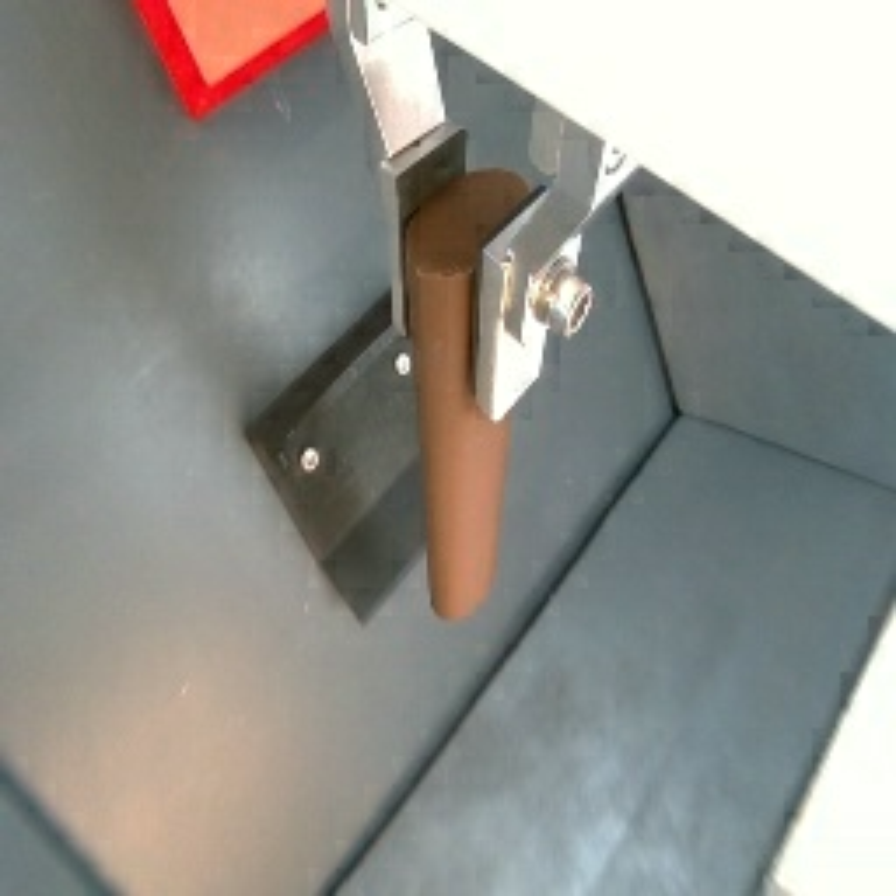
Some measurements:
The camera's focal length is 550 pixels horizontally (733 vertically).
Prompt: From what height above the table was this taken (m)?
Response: It's 0.322 m up.

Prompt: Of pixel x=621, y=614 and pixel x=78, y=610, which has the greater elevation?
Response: Pixel x=621, y=614 is higher.

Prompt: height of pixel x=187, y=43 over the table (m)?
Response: Its height is 0.049 m.

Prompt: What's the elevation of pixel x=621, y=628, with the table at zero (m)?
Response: Its height is 0.045 m.

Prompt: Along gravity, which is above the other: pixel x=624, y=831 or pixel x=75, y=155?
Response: It's pixel x=624, y=831.

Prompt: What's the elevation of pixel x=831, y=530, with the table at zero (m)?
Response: It's 0.111 m up.

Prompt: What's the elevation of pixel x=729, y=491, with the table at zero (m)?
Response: Its height is 0.055 m.

